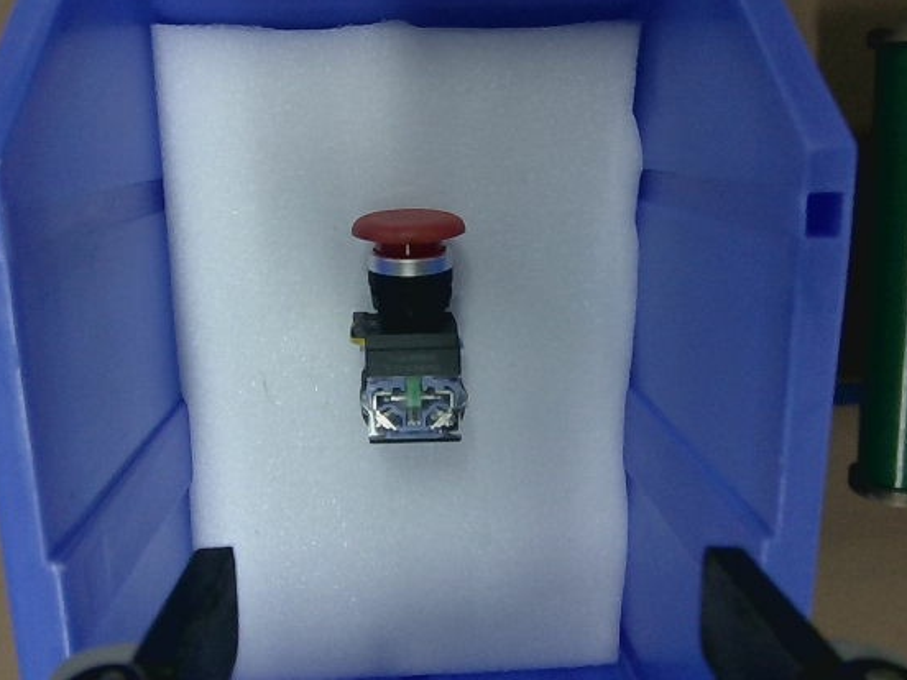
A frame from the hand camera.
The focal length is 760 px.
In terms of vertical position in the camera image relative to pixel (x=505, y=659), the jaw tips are further up.
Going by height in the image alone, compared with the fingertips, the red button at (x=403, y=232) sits higher.
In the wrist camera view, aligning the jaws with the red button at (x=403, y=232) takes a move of 1.7 cm to the left and 6.6 cm up.
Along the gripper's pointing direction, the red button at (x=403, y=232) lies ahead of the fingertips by 9.1 cm.
